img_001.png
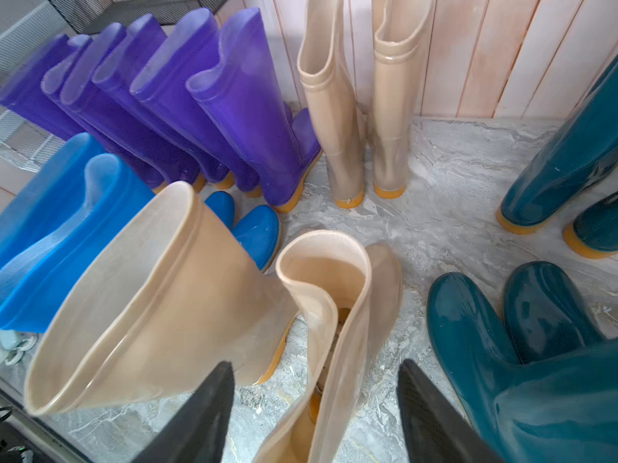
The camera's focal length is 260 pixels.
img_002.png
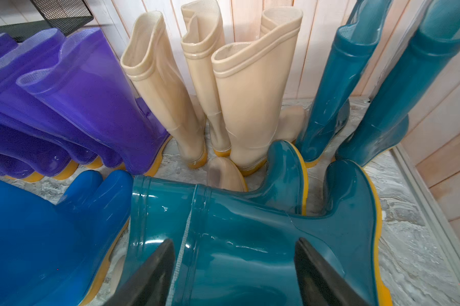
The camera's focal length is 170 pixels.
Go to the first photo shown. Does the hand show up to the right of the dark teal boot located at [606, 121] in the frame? no
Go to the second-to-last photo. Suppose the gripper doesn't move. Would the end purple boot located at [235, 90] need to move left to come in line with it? no
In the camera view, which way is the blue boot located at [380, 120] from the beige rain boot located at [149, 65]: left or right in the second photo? right
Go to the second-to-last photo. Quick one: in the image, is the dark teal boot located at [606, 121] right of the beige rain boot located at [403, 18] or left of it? right
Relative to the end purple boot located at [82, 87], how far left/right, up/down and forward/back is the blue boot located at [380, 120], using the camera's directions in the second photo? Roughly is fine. 43 cm to the right, 4 cm down, 0 cm back
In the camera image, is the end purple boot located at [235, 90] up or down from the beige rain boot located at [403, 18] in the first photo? down
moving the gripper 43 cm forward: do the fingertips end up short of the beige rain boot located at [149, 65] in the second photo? no
